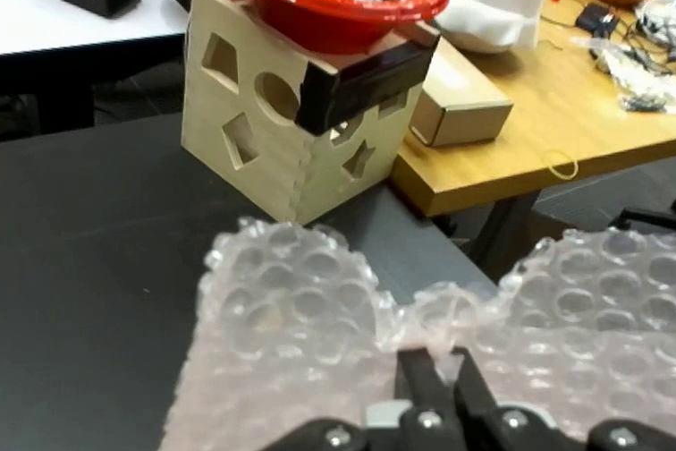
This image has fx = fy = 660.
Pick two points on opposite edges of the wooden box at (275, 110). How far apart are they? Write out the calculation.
Real size ≈ 19.1 cm
Edges: (185, 96), (404, 132)
Size in the image = sqrt((404 - 185)^2 + (132 - 96)^2) = 222 px
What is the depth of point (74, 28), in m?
0.857
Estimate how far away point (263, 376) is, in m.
0.175
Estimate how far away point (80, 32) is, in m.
0.854
